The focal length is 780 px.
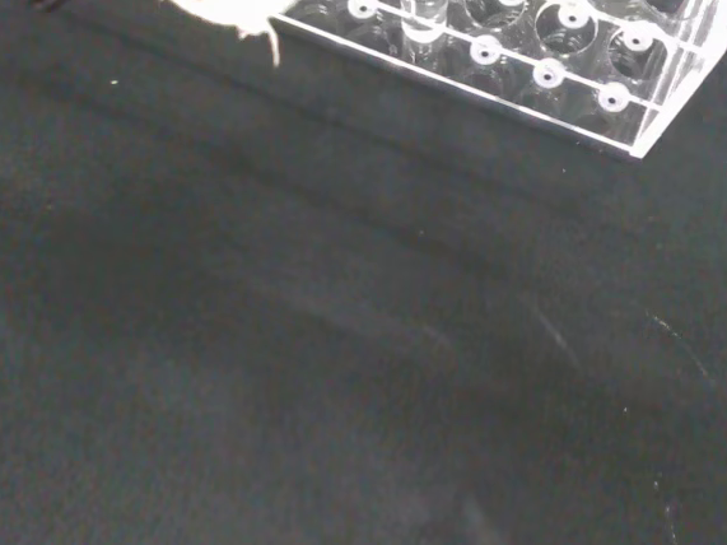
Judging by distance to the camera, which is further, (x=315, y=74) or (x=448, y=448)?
(x=315, y=74)

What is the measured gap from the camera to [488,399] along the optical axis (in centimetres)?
25.5

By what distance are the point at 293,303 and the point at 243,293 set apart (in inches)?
0.69

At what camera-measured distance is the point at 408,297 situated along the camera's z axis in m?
0.264

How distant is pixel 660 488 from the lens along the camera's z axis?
0.246 m

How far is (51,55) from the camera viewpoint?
0.958 feet

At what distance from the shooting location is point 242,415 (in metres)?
0.258

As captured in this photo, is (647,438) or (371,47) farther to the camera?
(371,47)

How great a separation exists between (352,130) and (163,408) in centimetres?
11.6

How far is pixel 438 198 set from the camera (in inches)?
10.69

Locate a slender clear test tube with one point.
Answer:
[424, 7]

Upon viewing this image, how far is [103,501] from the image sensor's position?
0.834 ft

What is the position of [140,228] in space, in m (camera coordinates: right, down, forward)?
(-0.078, -0.015, 0.275)

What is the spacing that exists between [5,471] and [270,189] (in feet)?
0.418

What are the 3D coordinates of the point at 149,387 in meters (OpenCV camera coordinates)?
(-0.071, 0.039, 0.262)

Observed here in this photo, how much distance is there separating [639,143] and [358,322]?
4.53 inches

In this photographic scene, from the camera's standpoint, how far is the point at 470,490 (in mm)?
249

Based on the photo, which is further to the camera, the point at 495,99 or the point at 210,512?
the point at 495,99
